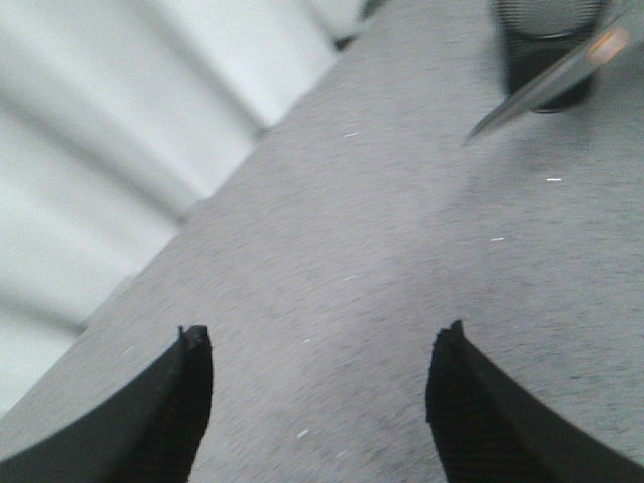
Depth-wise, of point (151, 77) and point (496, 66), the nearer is point (151, 77).
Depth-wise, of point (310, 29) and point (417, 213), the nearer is point (417, 213).
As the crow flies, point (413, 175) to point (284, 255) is 0.149 meters.
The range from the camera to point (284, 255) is 0.489 meters.
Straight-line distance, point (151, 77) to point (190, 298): 0.213 meters.
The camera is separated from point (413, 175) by 0.486 meters.
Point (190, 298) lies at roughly 0.499 meters from the camera.
